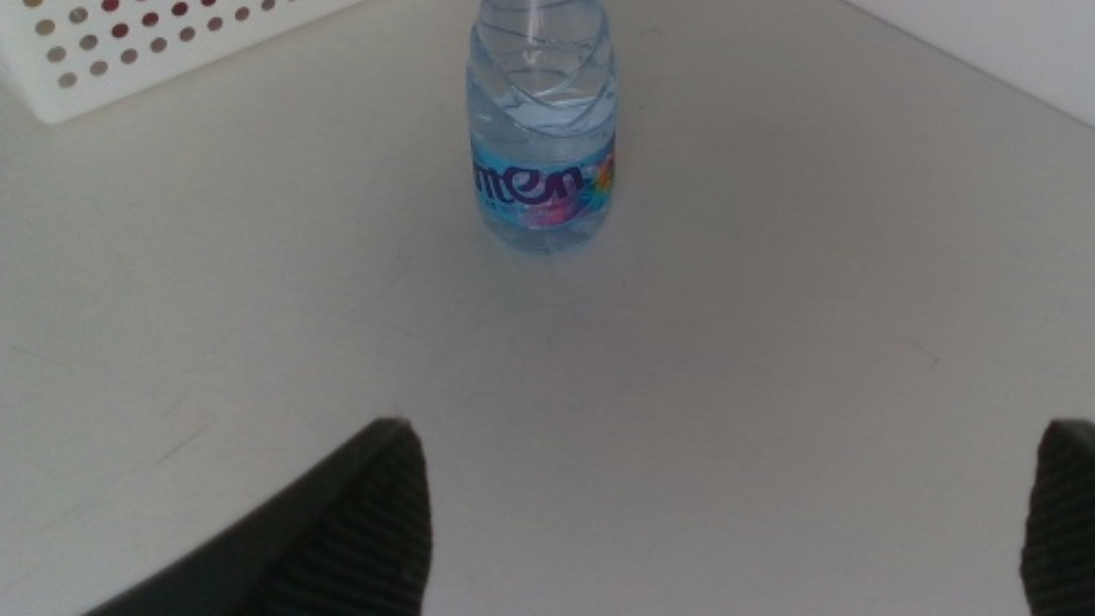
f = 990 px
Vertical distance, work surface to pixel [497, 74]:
10cm.
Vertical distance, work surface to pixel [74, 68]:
4cm.
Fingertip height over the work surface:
24cm.
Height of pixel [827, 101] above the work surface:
0cm.
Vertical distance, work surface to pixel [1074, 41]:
5cm.
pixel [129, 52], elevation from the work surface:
4cm.
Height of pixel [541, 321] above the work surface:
0cm.
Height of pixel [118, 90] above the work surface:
2cm.
